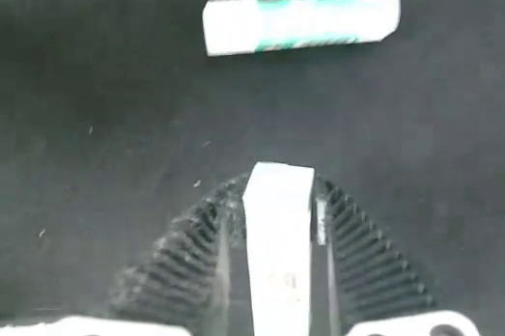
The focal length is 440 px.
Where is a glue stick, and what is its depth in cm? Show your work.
Location: (301, 21)
Edge pixels: (203, 28), (400, 12)
Apparent size = √((400 − 203)² + (28 − 12)²) = 198 px
Real size ≈ 9.5 cm
Distance from the camera = focal length × real size ÷ apparent size = 440 × 9.5 ÷ 198 = 21.1 cm
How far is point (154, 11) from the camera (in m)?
0.206
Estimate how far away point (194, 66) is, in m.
0.214
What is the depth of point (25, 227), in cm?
21.3
